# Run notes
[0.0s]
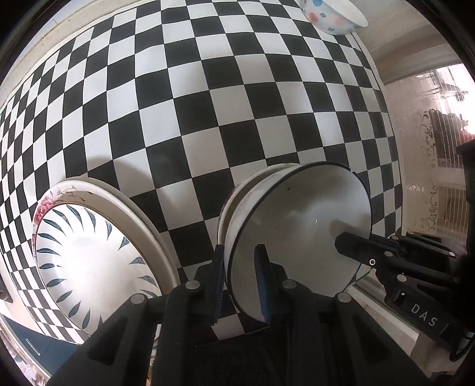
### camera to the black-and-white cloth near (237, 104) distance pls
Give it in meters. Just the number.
0.176

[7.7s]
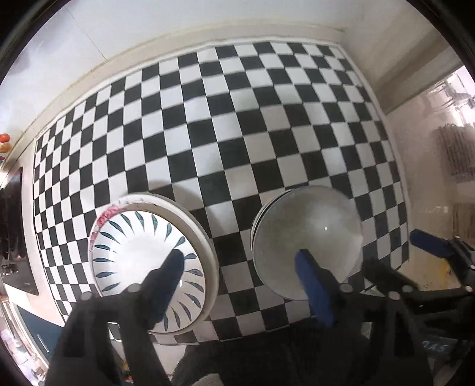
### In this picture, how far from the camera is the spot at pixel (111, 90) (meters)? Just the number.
0.255

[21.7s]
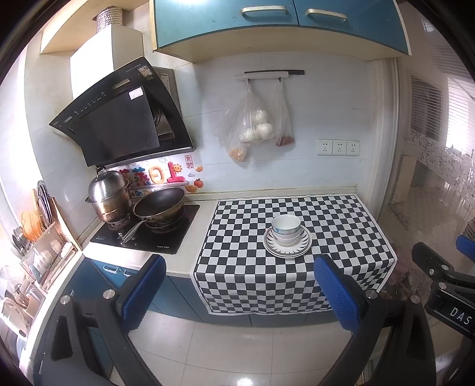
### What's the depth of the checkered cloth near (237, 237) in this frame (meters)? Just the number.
0.842

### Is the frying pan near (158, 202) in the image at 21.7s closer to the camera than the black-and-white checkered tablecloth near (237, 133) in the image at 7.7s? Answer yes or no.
No

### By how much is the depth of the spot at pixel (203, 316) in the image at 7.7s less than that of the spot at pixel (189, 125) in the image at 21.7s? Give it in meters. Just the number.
0.726

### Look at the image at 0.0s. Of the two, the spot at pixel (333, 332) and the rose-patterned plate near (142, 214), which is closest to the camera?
spot at pixel (333, 332)

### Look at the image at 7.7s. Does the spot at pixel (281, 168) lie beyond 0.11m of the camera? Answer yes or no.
Yes

